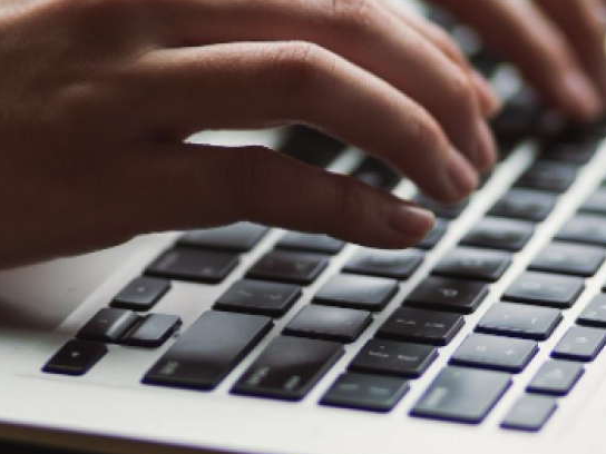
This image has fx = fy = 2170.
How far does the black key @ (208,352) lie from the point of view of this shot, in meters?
0.482
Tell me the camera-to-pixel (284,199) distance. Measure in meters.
0.503
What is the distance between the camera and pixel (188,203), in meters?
0.504
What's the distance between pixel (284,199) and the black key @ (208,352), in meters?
0.042
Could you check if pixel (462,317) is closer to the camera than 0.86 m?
yep
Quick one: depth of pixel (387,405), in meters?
0.457
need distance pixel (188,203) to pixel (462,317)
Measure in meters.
0.068
